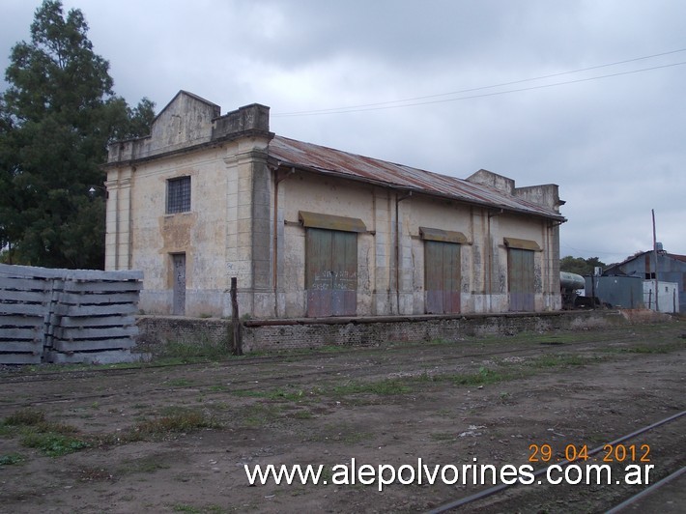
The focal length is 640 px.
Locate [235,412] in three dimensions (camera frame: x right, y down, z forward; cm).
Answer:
(-144, 207, 855)

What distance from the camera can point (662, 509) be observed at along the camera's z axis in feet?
16.6

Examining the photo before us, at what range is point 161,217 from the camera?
2269 cm

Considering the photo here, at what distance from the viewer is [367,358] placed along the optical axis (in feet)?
52.6

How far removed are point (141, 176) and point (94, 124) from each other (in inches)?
463

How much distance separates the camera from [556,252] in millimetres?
33281

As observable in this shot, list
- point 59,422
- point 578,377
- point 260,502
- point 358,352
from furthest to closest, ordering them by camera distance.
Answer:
point 358,352
point 578,377
point 59,422
point 260,502

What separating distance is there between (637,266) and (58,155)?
46.0m

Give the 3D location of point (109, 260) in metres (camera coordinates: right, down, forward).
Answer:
(-8.84, 0.13, 24.22)

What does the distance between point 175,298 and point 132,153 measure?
229 inches

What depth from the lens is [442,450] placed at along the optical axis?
21.2 feet

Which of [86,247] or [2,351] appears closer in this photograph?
[2,351]

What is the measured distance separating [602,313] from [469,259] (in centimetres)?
971

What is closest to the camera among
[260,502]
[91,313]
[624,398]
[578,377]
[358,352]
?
[260,502]

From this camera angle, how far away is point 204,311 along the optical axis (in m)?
20.6

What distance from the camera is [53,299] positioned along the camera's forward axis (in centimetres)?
1442

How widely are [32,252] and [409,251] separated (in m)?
19.0

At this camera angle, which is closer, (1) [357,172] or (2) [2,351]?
(2) [2,351]

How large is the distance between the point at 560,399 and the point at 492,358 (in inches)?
245

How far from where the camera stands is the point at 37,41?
34.2m

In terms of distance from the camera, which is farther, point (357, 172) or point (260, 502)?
point (357, 172)

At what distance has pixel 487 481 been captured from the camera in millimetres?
5531

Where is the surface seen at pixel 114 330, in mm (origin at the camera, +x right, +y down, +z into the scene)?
(-5353, 1731, 14977)
